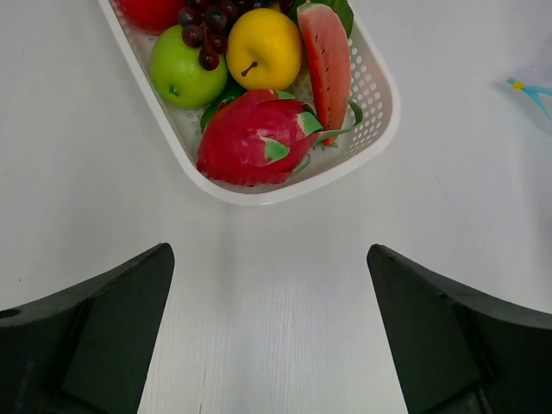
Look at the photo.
<question>how far away is the yellow fruit located at [265, 43] from the camera in this shot</question>
<answer>307 millimetres</answer>
<question>left or right of the jaws: the yellow fruit located at [265, 43]</question>
<answer>Left</answer>
<question>Does the hand's line of travel pass the watermelon slice located at [324, 36] at a distance of 25 millimetres or less?</question>
<answer>Nope</answer>
